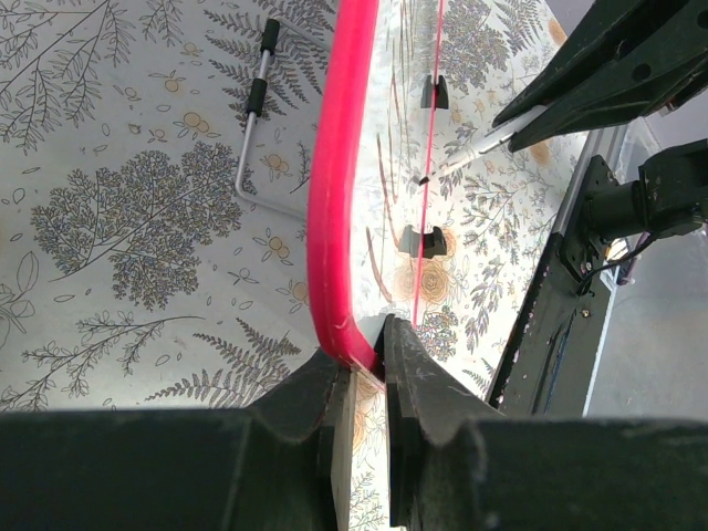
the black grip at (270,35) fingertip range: 11.3 in.
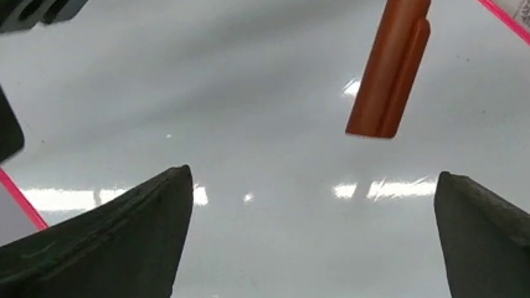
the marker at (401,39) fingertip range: 1.9 in.
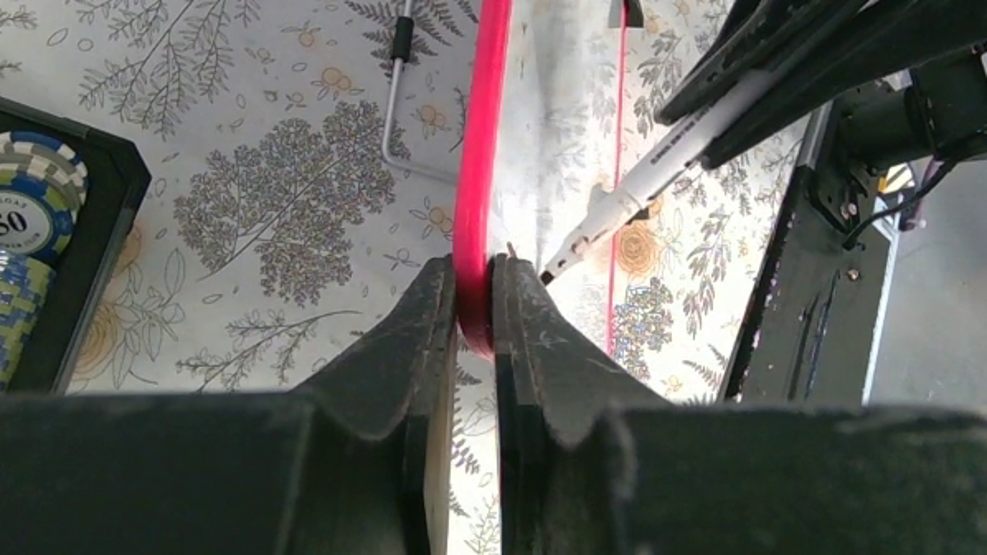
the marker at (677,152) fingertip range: 2.6 in.
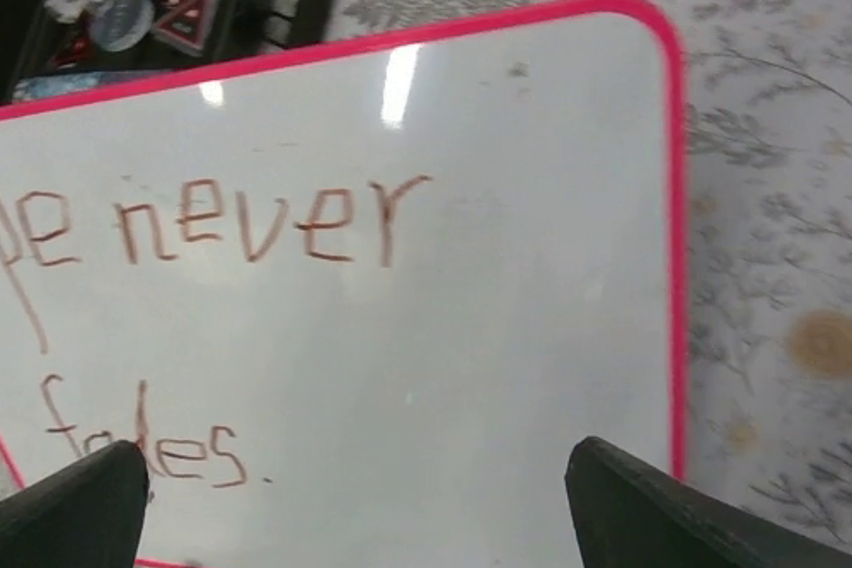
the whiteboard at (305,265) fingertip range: 7.5 in.
